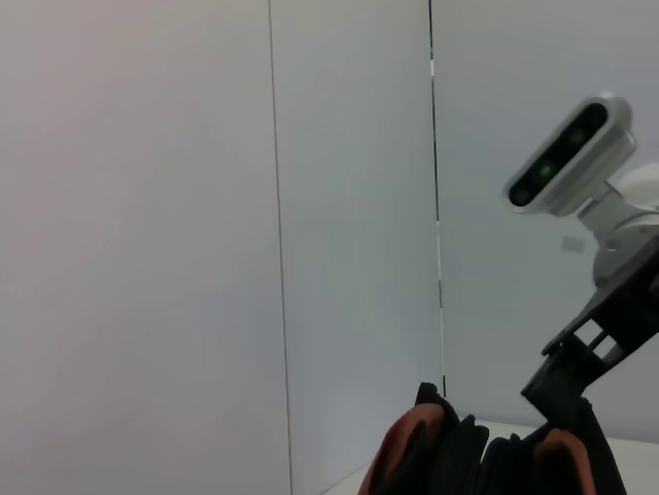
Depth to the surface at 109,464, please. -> Approximately 17.9 inches.
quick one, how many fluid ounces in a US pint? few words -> 16 US fluid ounces
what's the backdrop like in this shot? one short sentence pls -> It's a plain, pale backdrop of smooth panels with thin vertical seams.
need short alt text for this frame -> Robot-mounted camera and dark gripper against pale panels
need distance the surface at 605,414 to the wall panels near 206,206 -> Approximately 25.6 inches.
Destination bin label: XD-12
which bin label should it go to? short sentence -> It should go to bin XD-12.
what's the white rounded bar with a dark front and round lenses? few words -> a depth camera
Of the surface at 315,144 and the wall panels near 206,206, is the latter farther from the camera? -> No.
